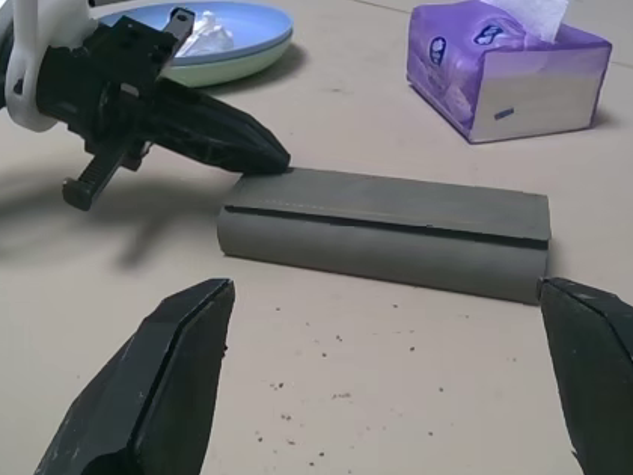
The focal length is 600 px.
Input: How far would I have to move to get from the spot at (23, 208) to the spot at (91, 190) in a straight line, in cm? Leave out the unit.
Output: 9.0
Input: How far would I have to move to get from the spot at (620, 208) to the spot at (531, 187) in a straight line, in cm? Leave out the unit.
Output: 4.8
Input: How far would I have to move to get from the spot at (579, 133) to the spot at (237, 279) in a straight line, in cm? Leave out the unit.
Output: 26.7
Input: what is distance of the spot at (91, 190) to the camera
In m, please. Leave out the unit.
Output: 0.262
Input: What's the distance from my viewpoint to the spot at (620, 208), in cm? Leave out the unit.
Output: 32.1
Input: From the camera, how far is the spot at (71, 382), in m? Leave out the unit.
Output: 0.220
